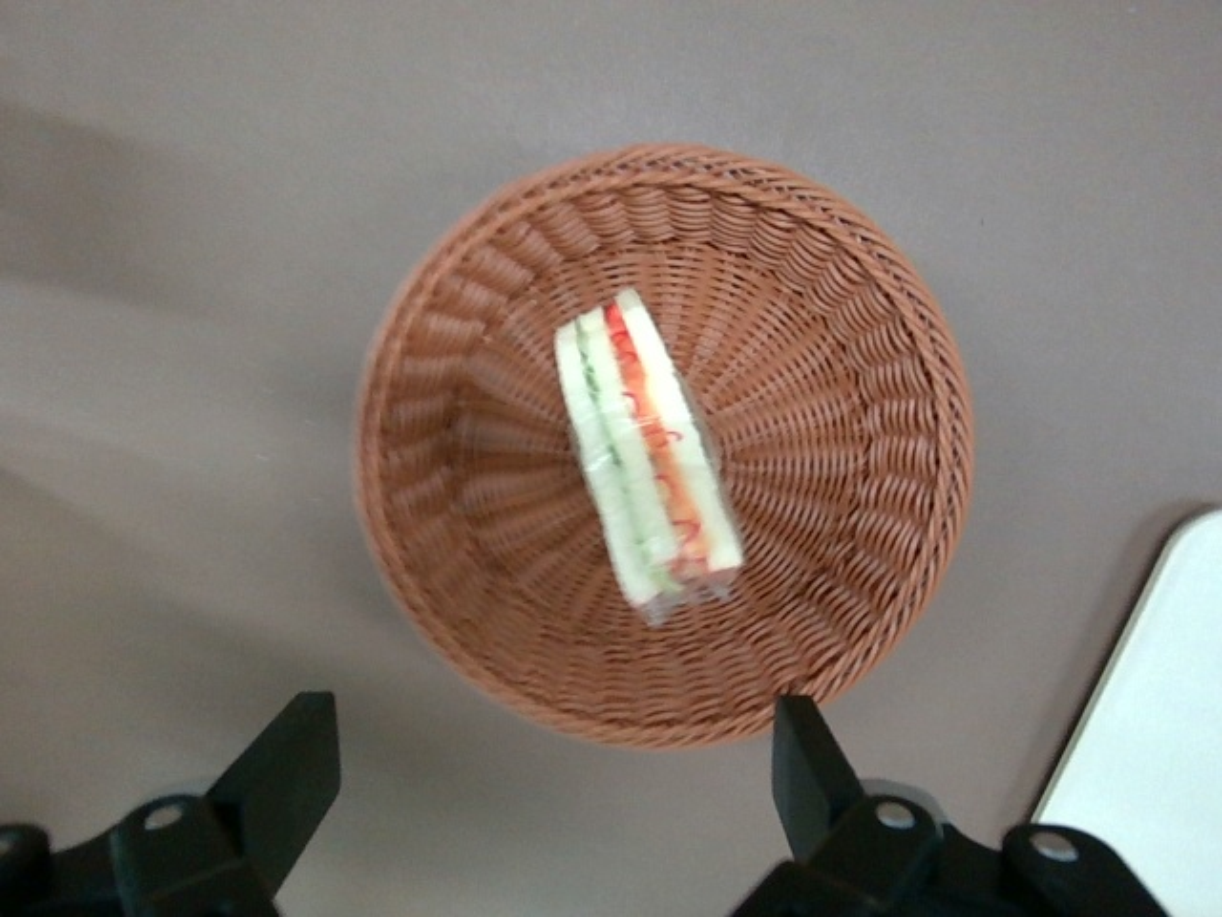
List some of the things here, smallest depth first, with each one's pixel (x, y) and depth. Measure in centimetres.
- wrapped sandwich: [648, 463]; 30.2 cm
- brown wicker basket: [827, 377]; 37.8 cm
- white rectangular board: [1140, 772]; 43.3 cm

